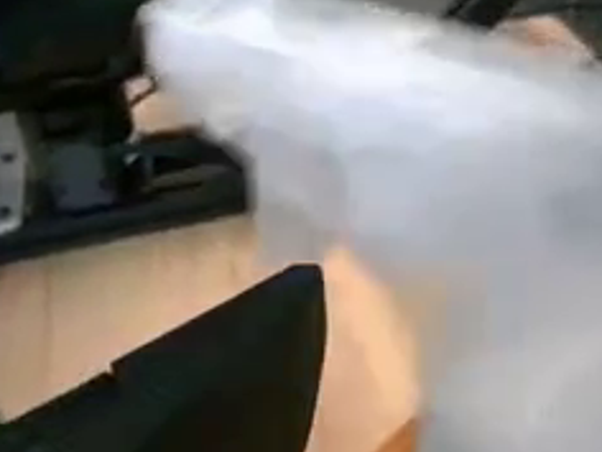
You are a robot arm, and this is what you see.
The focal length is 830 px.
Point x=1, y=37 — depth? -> Somewhere near 0.389 m.
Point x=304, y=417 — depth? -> Somewhere near 0.101 m.
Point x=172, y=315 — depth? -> Somewhere near 0.429 m.
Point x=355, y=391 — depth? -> Somewhere near 0.376 m.
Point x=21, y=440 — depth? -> Somewhere near 0.070 m.
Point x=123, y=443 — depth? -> Somewhere near 0.067 m.
